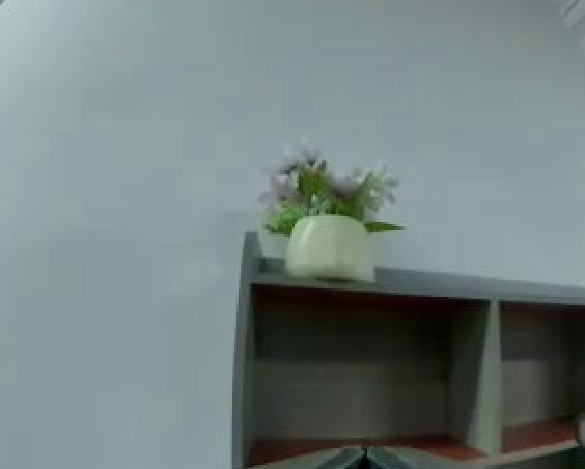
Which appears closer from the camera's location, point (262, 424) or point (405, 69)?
point (262, 424)

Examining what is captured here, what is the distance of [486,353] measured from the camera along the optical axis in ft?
1.07

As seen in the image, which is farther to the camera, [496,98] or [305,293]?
[496,98]

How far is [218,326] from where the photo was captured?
0.45 metres

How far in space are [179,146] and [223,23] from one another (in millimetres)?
350

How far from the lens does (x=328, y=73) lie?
0.63m

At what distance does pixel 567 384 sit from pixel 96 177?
3.123ft

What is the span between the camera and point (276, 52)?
0.65 m

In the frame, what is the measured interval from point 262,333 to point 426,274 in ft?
0.92

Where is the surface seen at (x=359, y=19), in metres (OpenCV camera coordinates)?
(0.144, -0.536, 0.711)

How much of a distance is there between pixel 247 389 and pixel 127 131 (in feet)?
1.65

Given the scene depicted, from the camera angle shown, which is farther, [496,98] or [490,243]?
[496,98]

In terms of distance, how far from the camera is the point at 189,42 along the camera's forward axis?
65.7cm

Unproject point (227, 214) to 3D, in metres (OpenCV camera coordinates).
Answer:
(-0.104, -0.032, 0.511)

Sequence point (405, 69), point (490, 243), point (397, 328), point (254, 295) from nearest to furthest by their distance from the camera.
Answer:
point (254, 295)
point (397, 328)
point (490, 243)
point (405, 69)

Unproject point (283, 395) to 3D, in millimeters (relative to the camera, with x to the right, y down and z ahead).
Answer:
(-19, 227, 411)

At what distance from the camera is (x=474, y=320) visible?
0.37 m

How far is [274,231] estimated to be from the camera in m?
0.47

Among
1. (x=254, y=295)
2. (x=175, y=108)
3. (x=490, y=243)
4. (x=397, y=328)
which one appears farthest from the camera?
(x=175, y=108)

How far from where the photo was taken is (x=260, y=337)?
0.44 metres

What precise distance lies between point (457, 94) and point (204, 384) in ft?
2.50

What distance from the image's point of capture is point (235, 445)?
0.905ft

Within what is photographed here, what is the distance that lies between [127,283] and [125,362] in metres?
0.12
